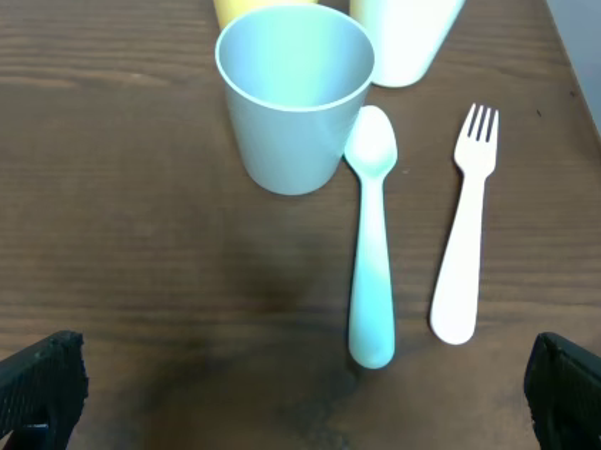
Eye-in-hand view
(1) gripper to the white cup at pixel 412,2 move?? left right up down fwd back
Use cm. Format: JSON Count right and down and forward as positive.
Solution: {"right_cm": 6.4, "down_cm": -5.5, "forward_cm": 21.0}
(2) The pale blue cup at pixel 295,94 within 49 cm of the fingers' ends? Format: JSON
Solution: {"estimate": true}
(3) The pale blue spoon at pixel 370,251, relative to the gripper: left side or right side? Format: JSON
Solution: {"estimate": "right"}
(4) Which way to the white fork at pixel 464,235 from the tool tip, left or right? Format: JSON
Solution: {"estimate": "right"}
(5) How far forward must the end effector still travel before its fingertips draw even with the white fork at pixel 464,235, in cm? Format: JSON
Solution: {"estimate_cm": 15.2}
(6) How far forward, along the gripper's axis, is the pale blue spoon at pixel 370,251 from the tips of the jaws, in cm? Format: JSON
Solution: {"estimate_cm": 14.0}
